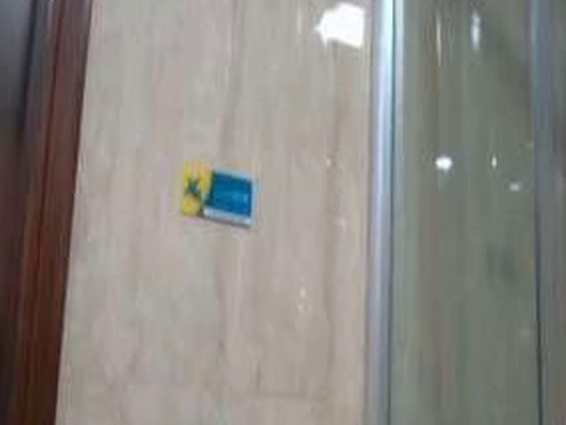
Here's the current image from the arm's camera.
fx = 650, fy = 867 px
Input: By how much does the camera's distance to the surface at (x=429, y=6) exceed its distance to the surface at (x=293, y=394) (inches)? Return JSON.
Output: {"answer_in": 6}
Input: By how much does the camera's distance to the surface at (x=367, y=132) exceed its distance to the surface at (x=541, y=106) (inches)? Return JSON.
Output: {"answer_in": 14}
Input: What's the depth to the surface at (x=204, y=288) (inches)? Return JSON.
Output: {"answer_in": 41}
